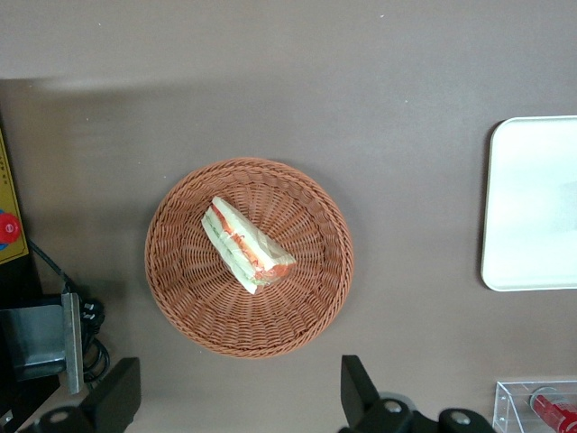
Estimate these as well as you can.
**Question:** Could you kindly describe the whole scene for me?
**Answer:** A woven brown basket holding a wedge-shaped sandwich sits on a plain grey surface. A white tray is at the right, with a red can in a clear container at the lower right. Yellow and black equipment with a red button and dark cables is at the left, and dark gripper parts show along the bottom edge.

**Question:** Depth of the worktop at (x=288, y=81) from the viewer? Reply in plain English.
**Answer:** The distance between the lens and the worktop at (x=288, y=81) is 49.6 cm.

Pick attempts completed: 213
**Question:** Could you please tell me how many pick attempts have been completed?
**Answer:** 213 pick attempts

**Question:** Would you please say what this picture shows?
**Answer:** It shows a grey surface seen from above, with a sandwich in a wicker basket near the middle and a few other items around the edges.

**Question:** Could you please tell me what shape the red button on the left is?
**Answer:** It is round.

